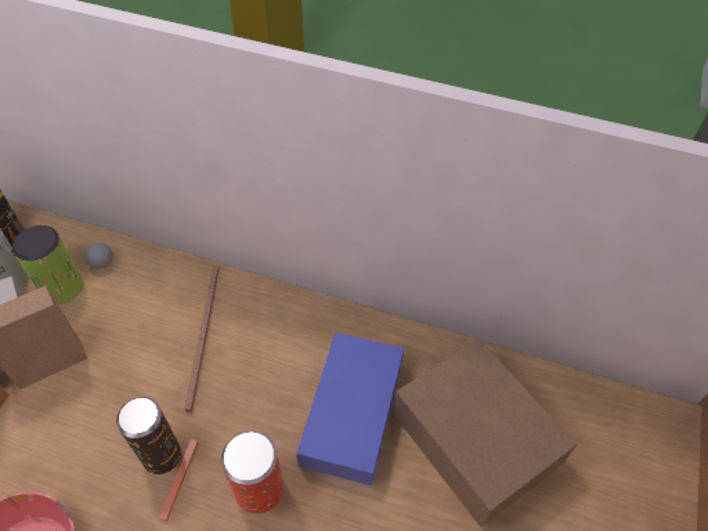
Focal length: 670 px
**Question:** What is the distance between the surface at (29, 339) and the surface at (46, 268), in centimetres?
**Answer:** 12.5

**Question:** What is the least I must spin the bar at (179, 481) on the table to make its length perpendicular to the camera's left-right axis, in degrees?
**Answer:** 13

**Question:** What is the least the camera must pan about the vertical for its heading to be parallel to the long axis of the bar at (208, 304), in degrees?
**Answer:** 1

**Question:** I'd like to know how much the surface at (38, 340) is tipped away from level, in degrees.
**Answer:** 90

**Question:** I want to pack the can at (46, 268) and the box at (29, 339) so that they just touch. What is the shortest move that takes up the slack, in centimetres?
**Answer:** 7.7

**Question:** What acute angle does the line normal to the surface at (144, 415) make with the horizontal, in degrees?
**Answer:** 90

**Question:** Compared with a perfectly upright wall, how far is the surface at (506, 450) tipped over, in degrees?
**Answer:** 90

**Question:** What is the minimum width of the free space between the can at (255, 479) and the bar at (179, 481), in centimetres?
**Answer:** 6.9

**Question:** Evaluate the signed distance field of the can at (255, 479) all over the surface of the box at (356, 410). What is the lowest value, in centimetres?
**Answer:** 2.6

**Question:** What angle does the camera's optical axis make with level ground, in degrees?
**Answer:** 53

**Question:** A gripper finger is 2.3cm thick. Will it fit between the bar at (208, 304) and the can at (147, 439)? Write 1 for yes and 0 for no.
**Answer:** 1

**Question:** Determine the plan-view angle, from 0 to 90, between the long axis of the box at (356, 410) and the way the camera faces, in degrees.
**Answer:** 14

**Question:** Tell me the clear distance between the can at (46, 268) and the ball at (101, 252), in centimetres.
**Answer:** 1.9

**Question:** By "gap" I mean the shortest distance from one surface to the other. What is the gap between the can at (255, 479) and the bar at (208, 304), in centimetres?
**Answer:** 11.8

